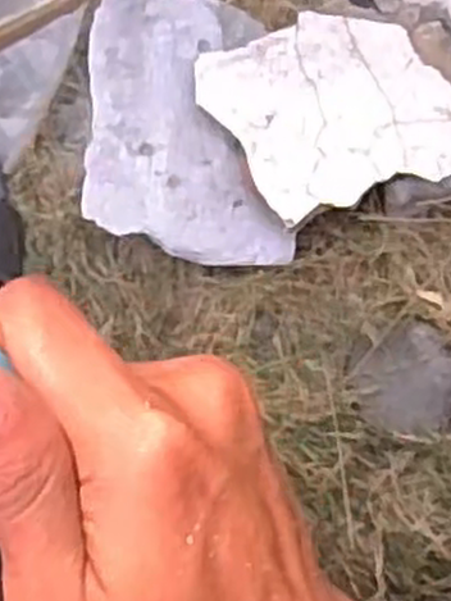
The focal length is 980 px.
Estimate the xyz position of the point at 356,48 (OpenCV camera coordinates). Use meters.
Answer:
(0.089, -0.171, 0.654)

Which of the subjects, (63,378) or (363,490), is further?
(363,490)

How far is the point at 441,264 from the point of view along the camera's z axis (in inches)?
29.31

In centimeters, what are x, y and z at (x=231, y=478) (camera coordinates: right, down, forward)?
(0.1, 4.0, 21.9)

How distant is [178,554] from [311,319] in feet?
1.845

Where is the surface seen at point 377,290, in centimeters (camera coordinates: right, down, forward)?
(12.0, -0.8, 76.5)

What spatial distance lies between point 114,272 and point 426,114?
0.279 meters

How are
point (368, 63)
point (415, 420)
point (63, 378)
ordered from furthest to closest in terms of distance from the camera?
point (415, 420) → point (368, 63) → point (63, 378)

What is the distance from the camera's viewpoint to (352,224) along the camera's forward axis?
0.772 meters

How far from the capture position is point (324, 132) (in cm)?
65.6

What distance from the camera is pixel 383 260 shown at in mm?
760

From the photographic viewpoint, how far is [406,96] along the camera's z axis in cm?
65.0

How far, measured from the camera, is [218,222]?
707 mm

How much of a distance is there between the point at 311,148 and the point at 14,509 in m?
0.490

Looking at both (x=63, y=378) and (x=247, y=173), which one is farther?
(x=247, y=173)

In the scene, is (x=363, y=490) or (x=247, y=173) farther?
(x=363, y=490)

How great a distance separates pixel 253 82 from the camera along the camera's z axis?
2.178ft

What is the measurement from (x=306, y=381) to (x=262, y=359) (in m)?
0.040

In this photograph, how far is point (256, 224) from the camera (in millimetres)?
711

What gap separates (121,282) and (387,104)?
259mm

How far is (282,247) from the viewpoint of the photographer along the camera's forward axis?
2.375 ft

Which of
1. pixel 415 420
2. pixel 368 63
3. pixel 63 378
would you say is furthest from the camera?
pixel 415 420
